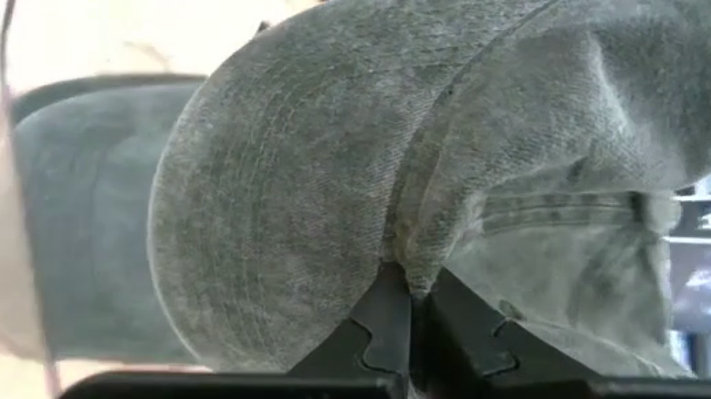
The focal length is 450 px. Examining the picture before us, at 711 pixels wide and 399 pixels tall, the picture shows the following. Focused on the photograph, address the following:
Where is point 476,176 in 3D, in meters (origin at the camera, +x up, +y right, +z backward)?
(0.005, 0.027, -0.100)

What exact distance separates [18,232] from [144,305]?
65 millimetres

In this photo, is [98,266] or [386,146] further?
[98,266]

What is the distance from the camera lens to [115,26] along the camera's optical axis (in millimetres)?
292

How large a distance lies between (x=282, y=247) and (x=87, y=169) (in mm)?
141

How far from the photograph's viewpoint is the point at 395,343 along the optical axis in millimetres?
65

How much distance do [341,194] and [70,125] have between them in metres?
0.173

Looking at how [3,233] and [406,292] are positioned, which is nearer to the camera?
[406,292]

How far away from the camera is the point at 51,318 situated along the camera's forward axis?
208 millimetres

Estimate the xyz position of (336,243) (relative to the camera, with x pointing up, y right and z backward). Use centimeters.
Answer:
(-1.2, -0.5, -11.7)

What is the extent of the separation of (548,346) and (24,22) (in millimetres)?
297

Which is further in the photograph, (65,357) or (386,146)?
(65,357)

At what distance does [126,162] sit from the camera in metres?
0.212

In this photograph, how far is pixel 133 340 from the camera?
214 mm

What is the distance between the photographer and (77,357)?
0.215 metres

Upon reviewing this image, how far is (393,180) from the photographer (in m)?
0.110

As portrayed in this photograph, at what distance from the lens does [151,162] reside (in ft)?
0.698

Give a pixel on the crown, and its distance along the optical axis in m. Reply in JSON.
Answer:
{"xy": [415, 259], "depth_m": 0.098}
